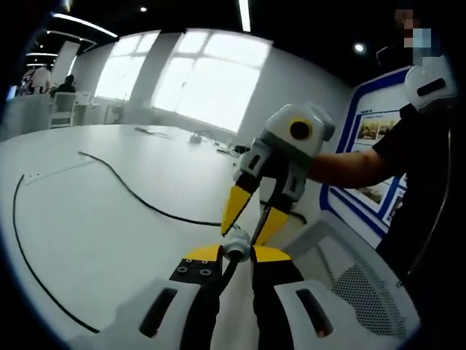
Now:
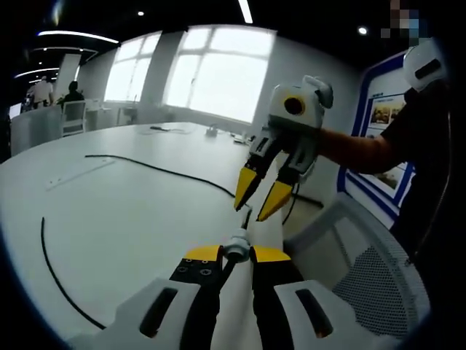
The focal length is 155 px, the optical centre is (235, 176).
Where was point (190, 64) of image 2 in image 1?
[183, 67]
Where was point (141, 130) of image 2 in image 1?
[126, 131]
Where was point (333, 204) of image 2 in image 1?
[317, 222]
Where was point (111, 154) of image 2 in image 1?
[91, 153]
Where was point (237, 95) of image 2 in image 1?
[225, 103]
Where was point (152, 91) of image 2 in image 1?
[142, 91]
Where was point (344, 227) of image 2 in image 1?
[327, 246]
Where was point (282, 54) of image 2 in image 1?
[276, 65]
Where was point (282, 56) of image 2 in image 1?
[275, 67]
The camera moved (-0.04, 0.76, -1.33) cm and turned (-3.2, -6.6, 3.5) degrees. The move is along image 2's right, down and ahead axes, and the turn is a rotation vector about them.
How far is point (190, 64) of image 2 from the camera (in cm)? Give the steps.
Match in image 1: (183, 67)
Lens distortion: too large to triangulate
Estimated depth ≈ 222.4 cm
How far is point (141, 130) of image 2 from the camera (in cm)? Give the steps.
Match in image 1: (126, 131)
Lens distortion: too large to triangulate
Estimated depth ≈ 90.8 cm
